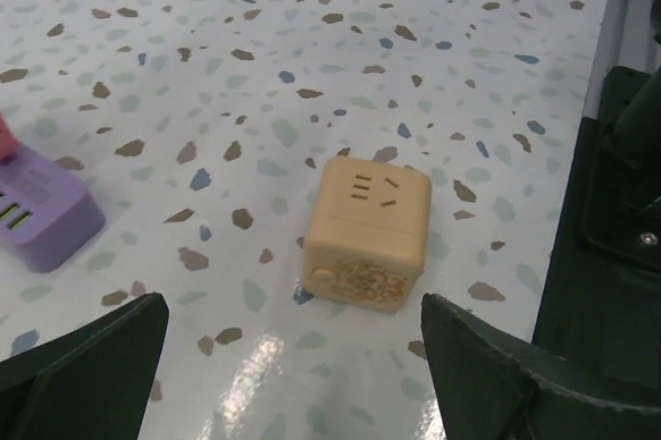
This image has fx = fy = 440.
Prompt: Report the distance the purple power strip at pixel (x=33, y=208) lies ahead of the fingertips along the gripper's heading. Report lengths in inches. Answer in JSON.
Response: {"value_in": 3.3}

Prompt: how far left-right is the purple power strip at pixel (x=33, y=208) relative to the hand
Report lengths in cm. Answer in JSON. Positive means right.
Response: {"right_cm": -14.1}

